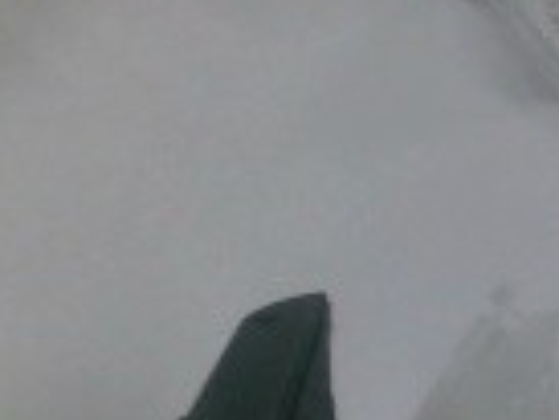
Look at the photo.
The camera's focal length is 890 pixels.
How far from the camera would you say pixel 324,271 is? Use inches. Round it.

8 inches.

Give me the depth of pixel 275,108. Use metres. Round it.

Roughly 0.24 metres from the viewpoint.

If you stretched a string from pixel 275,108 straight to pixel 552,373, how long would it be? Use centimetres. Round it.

About 11 centimetres, straight-line.

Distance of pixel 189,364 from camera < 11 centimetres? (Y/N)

N

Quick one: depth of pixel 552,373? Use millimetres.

Approximately 158 millimetres.

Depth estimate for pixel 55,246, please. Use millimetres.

It's roughly 214 millimetres from the lens.

